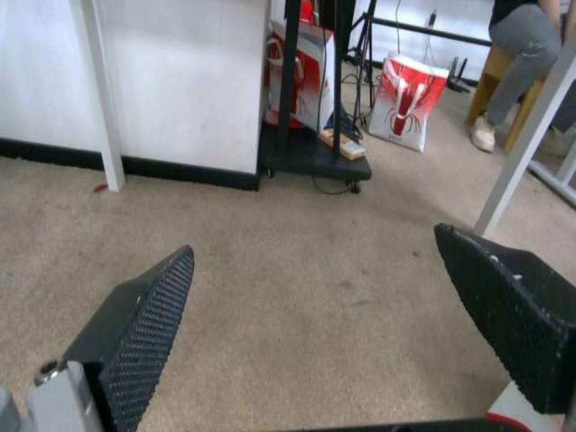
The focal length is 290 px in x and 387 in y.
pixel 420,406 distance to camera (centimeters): 56.5
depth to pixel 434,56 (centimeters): 271.9
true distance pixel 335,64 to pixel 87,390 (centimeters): 100.0
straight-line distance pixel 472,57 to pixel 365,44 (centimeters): 183.2
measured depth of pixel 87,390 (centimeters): 7.1
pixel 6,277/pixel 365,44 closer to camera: pixel 6,277
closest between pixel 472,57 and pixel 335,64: pixel 335,64
